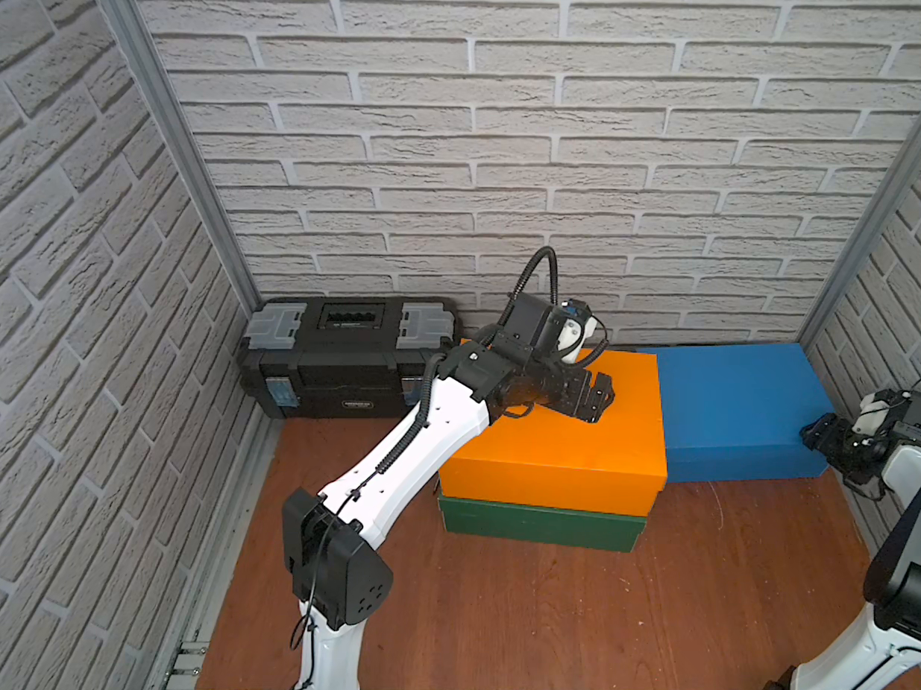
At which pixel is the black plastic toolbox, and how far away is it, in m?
(297, 357), 0.990 m
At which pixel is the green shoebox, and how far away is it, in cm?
(469, 516), 89.6 cm
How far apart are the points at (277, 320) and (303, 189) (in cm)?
24.7
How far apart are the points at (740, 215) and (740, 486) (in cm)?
50.7
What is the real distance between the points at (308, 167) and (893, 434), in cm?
98.3
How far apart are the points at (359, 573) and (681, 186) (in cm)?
84.7
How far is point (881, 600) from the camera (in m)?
0.51
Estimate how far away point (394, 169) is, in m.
0.93
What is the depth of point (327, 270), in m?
1.09
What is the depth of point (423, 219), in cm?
100.8
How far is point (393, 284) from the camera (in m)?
1.12
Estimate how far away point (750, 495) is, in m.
1.01
